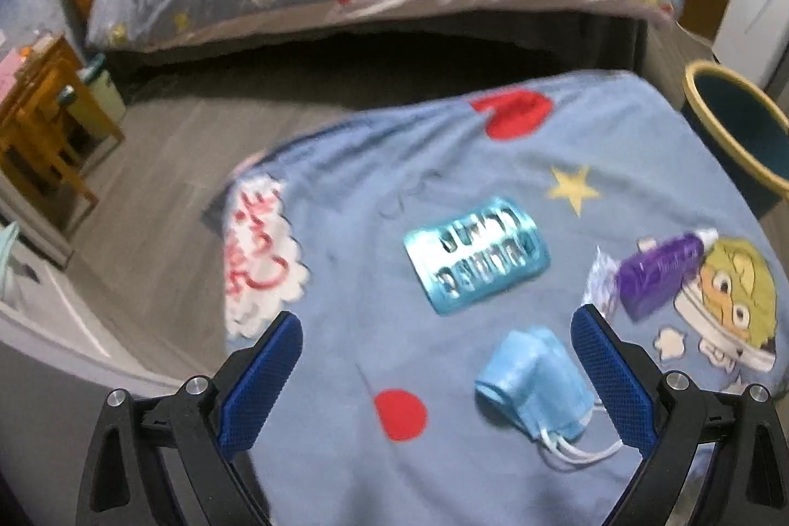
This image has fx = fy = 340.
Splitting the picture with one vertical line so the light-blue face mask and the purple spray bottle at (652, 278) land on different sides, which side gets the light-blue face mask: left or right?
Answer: left
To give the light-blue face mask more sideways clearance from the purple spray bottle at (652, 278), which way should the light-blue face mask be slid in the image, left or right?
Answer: left
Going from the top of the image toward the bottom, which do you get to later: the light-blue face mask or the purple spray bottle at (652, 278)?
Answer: the light-blue face mask
